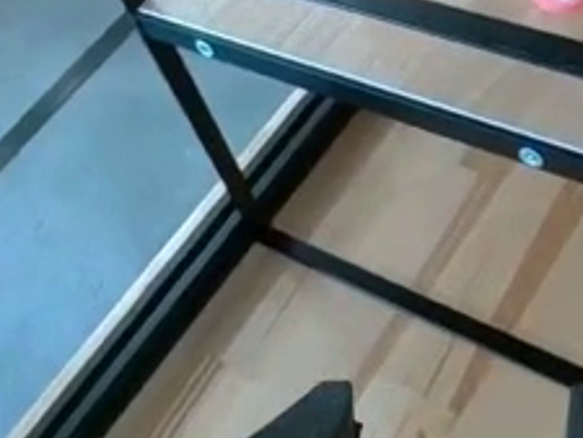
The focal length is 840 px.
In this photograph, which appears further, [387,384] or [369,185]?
[369,185]

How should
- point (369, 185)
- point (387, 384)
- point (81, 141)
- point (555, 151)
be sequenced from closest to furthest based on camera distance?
point (555, 151) → point (387, 384) → point (369, 185) → point (81, 141)

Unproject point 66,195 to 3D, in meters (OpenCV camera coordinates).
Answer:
(-0.448, -0.043, 1.779)

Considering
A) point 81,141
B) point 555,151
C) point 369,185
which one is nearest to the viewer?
point 555,151

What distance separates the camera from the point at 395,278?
15.37 inches

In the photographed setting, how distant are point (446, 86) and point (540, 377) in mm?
149

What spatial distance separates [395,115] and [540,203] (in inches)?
6.06

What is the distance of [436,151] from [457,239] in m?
0.058

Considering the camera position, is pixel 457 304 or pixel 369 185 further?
pixel 369 185

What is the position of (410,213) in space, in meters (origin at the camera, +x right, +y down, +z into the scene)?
(0.059, -0.002, 0.410)

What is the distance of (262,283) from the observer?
412 mm

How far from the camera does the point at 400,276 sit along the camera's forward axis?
1.278 ft

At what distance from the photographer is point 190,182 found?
67.06 inches

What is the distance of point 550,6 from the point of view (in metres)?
0.255

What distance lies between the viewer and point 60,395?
1.274ft

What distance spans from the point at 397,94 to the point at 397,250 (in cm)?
15.5

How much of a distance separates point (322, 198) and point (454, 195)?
6.8cm

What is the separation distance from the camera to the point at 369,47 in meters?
0.270

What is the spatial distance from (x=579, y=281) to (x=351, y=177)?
13.2 centimetres

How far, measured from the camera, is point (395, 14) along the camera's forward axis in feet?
0.747

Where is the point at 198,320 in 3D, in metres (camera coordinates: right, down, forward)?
(-0.043, 0.049, 0.410)

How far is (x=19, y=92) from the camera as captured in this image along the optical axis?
6.612 feet
